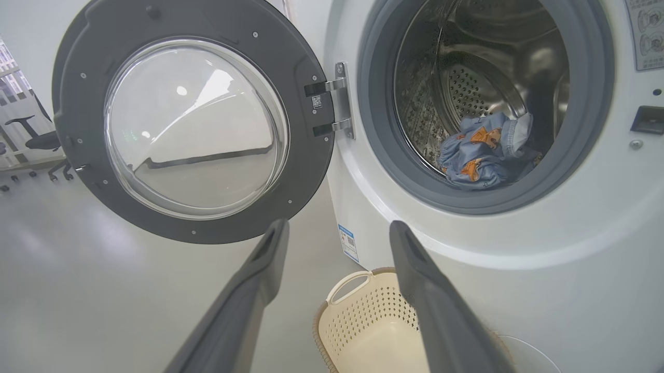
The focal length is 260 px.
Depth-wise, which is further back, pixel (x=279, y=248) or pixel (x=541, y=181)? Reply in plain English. Pixel (x=541, y=181), I'd say.
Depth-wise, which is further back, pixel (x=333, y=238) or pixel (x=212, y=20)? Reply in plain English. Pixel (x=333, y=238), I'd say.
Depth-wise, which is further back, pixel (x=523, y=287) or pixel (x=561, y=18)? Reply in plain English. Pixel (x=523, y=287), I'd say.
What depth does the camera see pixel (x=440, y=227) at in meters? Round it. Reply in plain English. 0.44 m from the camera.
